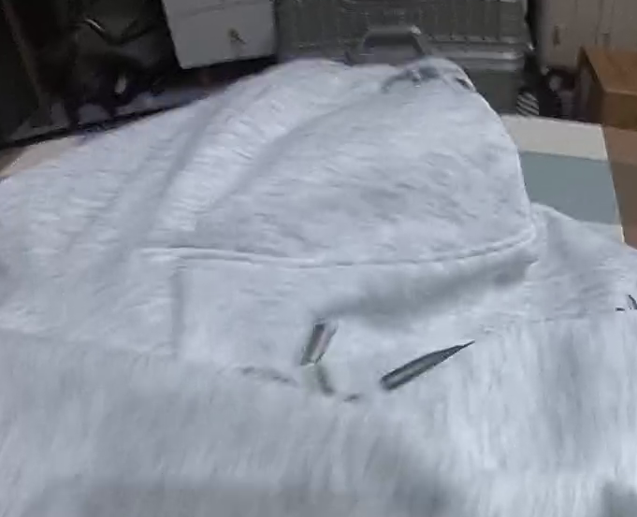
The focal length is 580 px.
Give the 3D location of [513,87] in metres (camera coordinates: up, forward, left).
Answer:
(0.335, 1.005, -0.341)

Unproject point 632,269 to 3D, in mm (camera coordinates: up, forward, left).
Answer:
(1, 197, -118)

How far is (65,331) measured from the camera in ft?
0.727

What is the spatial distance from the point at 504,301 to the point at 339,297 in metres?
0.057

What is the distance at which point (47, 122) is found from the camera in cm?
159.4

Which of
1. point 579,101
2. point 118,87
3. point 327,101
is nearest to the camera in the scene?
point 327,101

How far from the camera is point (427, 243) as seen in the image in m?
0.189

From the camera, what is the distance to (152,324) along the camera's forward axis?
0.207 metres

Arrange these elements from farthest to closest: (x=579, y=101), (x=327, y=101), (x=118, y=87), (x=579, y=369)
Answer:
(x=118, y=87) → (x=579, y=101) → (x=327, y=101) → (x=579, y=369)

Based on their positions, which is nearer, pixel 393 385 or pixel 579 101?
pixel 393 385

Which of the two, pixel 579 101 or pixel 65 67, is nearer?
pixel 579 101

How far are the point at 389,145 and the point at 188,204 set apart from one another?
8.0 centimetres

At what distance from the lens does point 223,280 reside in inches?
7.81

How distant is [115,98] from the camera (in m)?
1.500

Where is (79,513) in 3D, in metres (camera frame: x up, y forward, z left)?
(-0.081, 0.175, 0.087)

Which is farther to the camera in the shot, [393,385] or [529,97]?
[529,97]

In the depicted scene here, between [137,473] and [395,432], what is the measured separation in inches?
3.63

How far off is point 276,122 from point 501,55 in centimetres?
84.5

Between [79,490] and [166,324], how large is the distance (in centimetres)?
6.7

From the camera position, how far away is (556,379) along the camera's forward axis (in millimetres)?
152

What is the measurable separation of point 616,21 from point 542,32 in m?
0.159

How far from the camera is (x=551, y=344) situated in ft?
0.522

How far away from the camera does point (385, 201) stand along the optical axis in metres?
0.197
